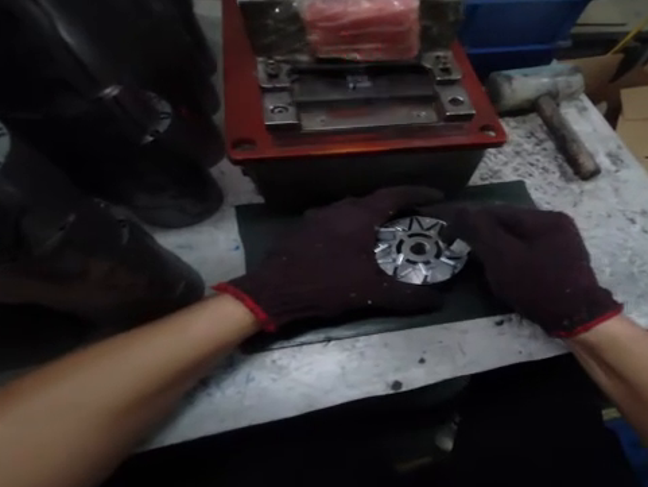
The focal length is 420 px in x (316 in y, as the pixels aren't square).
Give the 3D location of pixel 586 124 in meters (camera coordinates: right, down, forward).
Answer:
(0.291, -0.177, 0.425)

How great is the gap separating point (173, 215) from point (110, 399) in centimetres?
17.4

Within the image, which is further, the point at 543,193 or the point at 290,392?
the point at 543,193

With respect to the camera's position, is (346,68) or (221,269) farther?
(221,269)

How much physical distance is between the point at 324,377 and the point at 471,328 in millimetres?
121

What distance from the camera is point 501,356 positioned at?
30.1cm

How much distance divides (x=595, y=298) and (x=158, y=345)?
0.871 ft

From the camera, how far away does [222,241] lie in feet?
1.242

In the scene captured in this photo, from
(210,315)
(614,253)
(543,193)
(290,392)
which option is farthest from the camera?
(543,193)

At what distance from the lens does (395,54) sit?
0.880ft

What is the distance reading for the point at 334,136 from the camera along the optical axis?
282mm

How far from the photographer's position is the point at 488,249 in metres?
0.268

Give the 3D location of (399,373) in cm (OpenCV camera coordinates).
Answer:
(5.6, 12.6, 30.5)

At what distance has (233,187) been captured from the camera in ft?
1.328

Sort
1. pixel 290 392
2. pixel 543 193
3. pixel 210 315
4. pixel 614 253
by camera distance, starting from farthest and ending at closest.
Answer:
pixel 543 193
pixel 614 253
pixel 290 392
pixel 210 315

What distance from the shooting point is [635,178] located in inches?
15.03

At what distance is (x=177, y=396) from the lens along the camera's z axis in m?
0.286

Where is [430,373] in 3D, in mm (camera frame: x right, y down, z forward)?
(78, 127, 301)

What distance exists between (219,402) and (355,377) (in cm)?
9.4

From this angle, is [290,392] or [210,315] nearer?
[210,315]

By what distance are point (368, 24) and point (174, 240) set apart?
265 mm

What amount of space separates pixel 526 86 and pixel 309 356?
393 millimetres

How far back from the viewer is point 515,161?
0.403m
